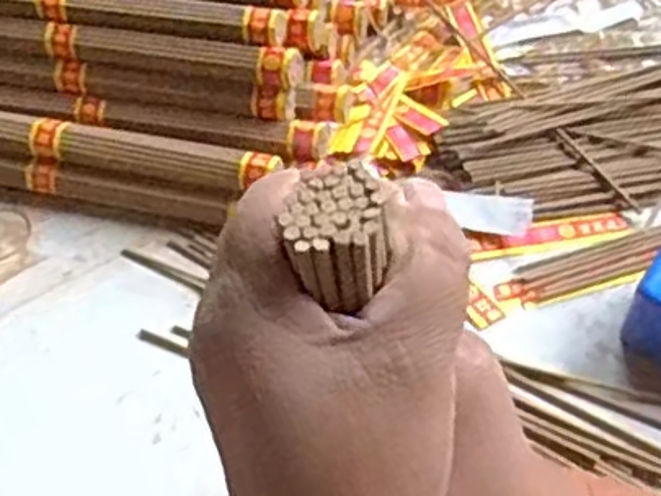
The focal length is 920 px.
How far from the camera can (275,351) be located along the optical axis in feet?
0.679

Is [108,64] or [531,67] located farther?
[531,67]

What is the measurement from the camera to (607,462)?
1.609 ft

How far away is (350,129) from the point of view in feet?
2.138

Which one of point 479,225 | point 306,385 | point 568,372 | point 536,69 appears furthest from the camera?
point 536,69

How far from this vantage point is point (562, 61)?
2.262ft

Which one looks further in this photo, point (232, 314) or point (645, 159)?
point (645, 159)

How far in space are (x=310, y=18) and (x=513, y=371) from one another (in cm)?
26.6

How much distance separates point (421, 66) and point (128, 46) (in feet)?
0.709

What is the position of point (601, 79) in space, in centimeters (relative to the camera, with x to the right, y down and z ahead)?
(20.2, -12.6, 67.2)

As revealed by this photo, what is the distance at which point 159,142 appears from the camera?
60.8cm

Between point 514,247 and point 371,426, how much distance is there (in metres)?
0.396

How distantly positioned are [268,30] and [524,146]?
0.611 feet

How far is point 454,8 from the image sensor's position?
706mm

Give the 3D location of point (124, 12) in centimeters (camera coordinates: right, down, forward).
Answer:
(-13.6, -15.6, 61.1)

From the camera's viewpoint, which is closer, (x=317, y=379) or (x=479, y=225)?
(x=317, y=379)

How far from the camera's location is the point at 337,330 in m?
0.209

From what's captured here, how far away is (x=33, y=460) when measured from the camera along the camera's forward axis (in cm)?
52.0

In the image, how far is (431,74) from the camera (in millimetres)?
665

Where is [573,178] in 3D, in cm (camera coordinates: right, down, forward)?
(16.1, -4.6, 60.1)

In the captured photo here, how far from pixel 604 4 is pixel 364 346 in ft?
1.990

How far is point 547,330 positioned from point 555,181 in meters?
0.109

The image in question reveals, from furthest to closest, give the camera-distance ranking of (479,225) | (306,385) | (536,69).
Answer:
(536,69) > (479,225) > (306,385)
